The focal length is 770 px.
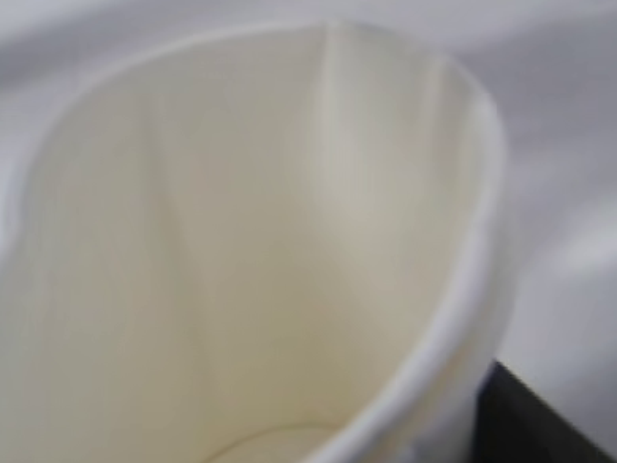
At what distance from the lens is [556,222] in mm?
254

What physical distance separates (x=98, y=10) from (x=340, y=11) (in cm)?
15.6

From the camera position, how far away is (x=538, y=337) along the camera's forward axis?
0.731 ft

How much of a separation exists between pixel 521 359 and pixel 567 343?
0.54 inches

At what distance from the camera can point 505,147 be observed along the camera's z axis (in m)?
0.28

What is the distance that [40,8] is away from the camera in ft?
1.56

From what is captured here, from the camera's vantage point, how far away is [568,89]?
30.2cm

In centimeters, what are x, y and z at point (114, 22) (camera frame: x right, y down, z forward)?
(-10.9, -11.8, 43.9)

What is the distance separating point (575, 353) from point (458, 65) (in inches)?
5.48

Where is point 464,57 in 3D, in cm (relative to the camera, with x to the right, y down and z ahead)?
(6.6, -7.4, 33.4)

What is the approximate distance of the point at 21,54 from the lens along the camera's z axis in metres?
0.44

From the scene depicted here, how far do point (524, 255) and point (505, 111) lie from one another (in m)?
0.08

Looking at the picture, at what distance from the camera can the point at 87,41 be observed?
0.43m

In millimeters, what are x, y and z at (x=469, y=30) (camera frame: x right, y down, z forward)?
(71, -89, 348)

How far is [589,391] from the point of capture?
0.680ft

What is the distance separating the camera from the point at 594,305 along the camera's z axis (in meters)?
0.23

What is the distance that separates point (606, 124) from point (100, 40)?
27.2 cm
